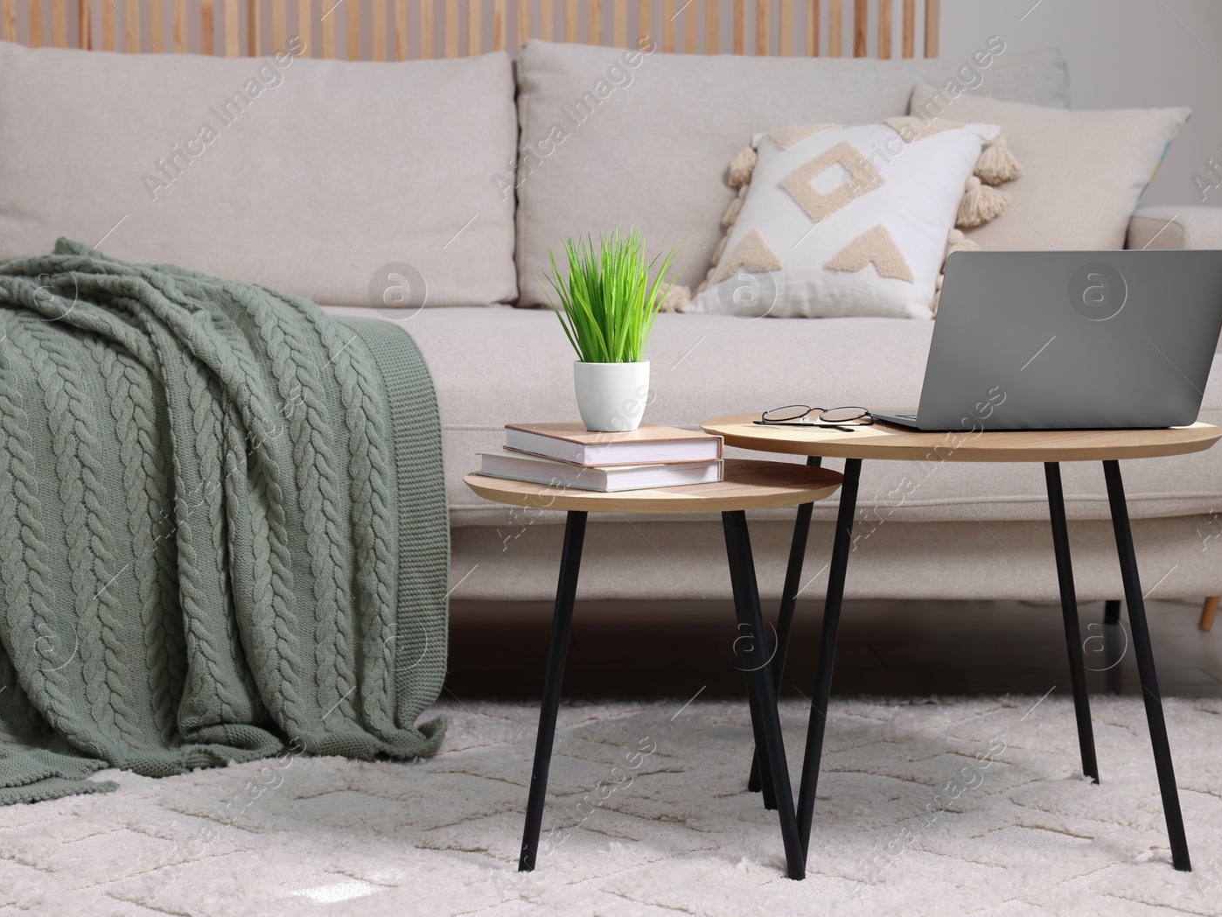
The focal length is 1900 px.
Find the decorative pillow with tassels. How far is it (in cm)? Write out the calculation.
Position in the image: (852, 217)
Edge pixels: (667, 301), (1014, 158)
Size in the image = √((1014 - 667)² + (301 - 158)²) = 375 px
Actual size ≈ 54.6 cm
Distance = focal length · actual size / size in the image = 1900 · 54.6 / 375 = 276.6 cm
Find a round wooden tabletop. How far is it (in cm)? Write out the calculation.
Position in the image: (965, 441)
Edge pixels: (705, 429), (1213, 445)
Size in the image = √((1213 - 705)² + (445 - 429)²) = 508 px
Actual size ≈ 47.2 cm
Distance = focal length · actual size / size in the image = 1900 · 47.2 / 508 = 176.5 cm
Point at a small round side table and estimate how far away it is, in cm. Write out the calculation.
Position in the image: (978, 452)
Edge pixels: (705, 427), (1150, 637)
Size in the image = √((1150 - 705)² + (637 - 427)²) = 492 px
Actual size ≈ 46.9 cm
Distance = focal length · actual size / size in the image = 1900 · 46.9 / 492 = 181.1 cm
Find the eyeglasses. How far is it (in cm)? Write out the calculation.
Position in the image: (818, 417)
Edge pixels: (754, 422), (873, 417)
Size in the image = √((873 - 754)² + (422 - 417)²) = 119 px
Actual size ≈ 12.7 cm
Distance = focal length · actual size / size in the image = 1900 · 12.7 / 119 = 202.8 cm
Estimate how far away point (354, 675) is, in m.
2.19
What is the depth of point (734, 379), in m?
2.29
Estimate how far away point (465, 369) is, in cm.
226.9
